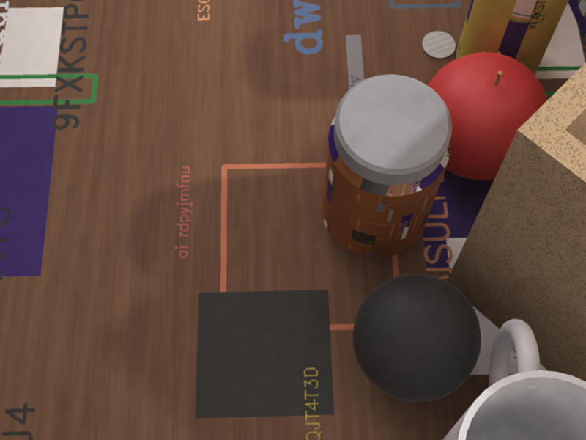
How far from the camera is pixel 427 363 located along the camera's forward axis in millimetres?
426

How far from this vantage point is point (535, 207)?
38.2cm

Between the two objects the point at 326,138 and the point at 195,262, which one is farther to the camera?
the point at 326,138

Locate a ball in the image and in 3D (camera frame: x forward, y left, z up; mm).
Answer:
(417, 337), at (425, -60, -57)

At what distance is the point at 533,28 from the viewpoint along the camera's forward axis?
0.501m

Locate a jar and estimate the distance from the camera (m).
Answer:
(384,164), 0.420 m

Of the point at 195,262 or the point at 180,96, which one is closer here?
the point at 195,262

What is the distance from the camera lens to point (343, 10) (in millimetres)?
591

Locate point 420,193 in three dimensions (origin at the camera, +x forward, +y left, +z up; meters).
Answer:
(0.441, -0.064, 0.013)

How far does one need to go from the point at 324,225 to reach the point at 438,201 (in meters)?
0.072

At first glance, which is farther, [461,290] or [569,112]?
[461,290]

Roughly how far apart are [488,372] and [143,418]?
19.1cm

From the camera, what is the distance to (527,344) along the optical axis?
1.315 ft

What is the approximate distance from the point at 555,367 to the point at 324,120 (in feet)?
0.670

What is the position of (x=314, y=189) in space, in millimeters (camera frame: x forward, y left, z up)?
(532, -13, 19)

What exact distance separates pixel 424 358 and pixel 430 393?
0.023m

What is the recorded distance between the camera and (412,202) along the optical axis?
0.447 metres

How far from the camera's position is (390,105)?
1.426 ft

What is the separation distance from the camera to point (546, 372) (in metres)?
0.382
